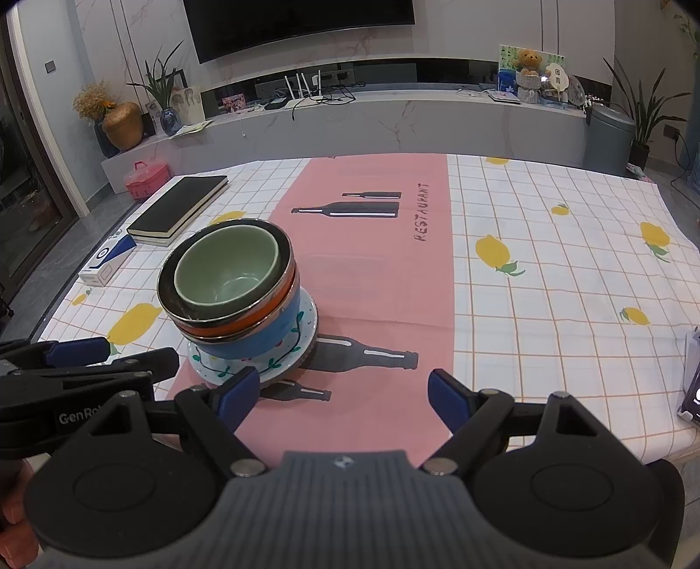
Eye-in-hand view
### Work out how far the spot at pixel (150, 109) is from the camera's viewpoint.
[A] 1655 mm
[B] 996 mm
[A] 1655 mm

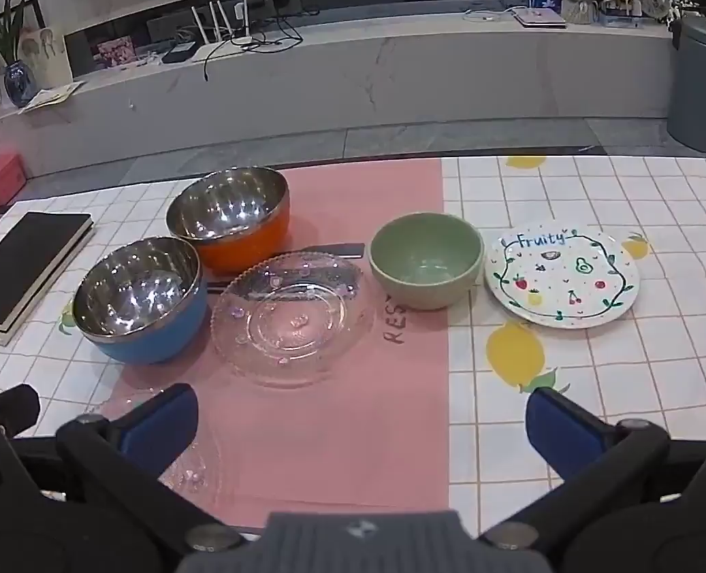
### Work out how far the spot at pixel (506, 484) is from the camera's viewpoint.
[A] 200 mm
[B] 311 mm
[B] 311 mm

